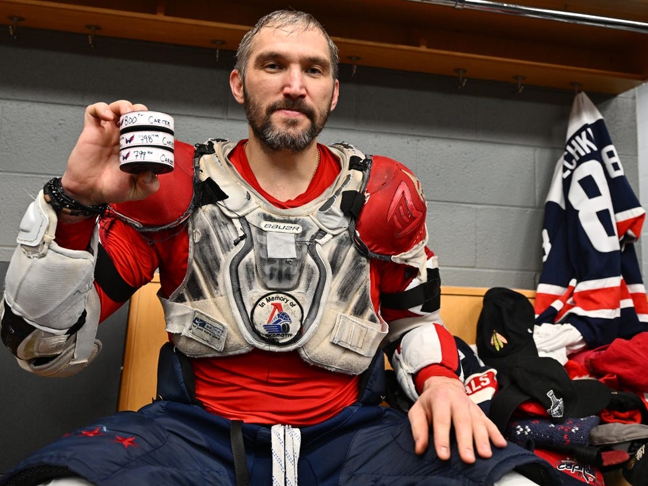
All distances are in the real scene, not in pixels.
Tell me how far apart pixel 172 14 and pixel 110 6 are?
199 millimetres

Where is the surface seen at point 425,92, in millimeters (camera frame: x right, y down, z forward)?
(400, -595, 2245)

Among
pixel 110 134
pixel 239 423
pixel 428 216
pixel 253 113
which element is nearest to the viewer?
pixel 110 134

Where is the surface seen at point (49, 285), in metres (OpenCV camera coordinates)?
(-0.45, 0.07, 0.91)

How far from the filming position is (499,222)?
2.27 meters

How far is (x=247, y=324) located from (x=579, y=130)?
167 cm

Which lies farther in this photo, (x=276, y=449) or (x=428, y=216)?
(x=428, y=216)

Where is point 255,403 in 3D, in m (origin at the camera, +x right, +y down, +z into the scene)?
(-0.14, 0.32, 1.12)

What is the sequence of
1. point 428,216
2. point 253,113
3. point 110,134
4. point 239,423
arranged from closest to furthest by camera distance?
1. point 110,134
2. point 239,423
3. point 253,113
4. point 428,216

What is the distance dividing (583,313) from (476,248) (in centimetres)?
46

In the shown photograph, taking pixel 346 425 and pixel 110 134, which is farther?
pixel 346 425

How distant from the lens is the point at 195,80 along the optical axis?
2.06 m

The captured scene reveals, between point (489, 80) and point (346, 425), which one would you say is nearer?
point (346, 425)

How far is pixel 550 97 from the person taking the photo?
2.35 metres

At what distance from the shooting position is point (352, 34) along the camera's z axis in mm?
2047

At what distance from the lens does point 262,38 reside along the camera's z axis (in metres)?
1.30

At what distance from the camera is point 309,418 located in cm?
114

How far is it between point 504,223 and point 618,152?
1.99ft

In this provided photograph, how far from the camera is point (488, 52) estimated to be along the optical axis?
2.18 m

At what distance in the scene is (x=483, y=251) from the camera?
2240mm

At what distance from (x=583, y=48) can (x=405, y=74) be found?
0.72 metres

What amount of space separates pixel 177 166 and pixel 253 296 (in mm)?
324

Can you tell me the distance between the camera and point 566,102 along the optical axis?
2368mm
